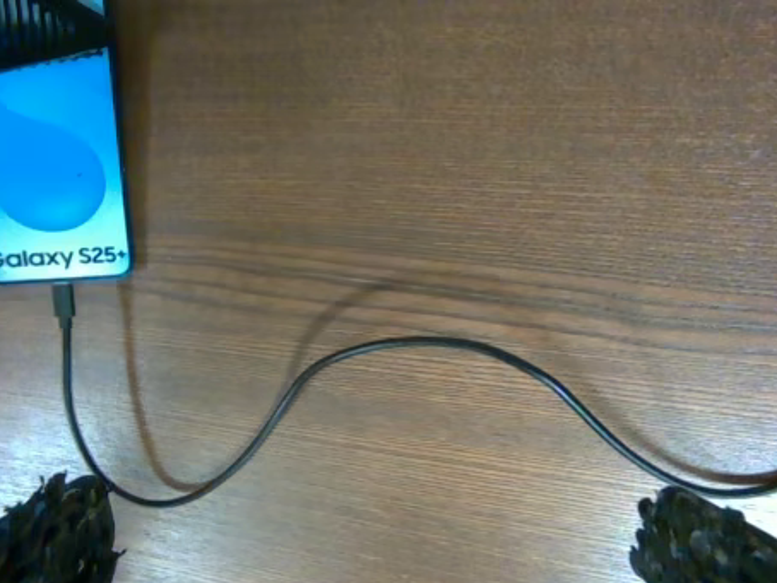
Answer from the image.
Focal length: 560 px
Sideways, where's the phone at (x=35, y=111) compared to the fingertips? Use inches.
Left by 7.5in.
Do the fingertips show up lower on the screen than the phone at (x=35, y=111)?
Yes.
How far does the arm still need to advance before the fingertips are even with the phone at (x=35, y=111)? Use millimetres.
Approx. 242mm.
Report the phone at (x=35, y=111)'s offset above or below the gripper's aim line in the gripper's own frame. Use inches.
Up by 1.7in.
